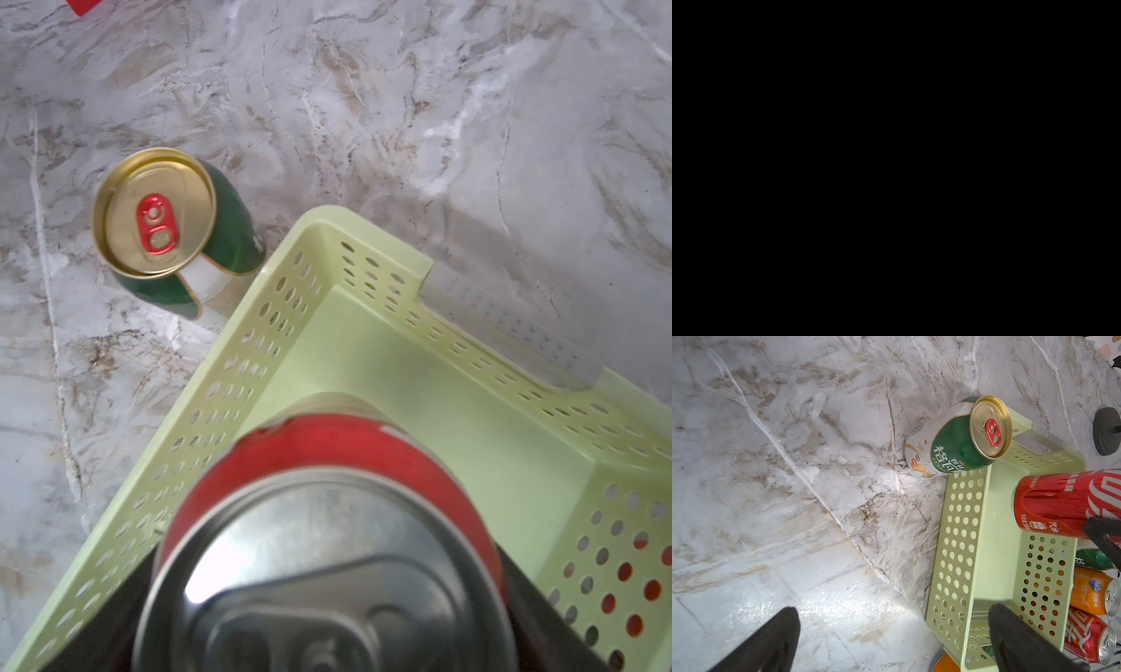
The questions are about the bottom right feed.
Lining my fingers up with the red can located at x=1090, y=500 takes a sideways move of 16.8 cm right.
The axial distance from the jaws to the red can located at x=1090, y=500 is 8.9 cm.
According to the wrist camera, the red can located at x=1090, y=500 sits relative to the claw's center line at 1.5 cm up.
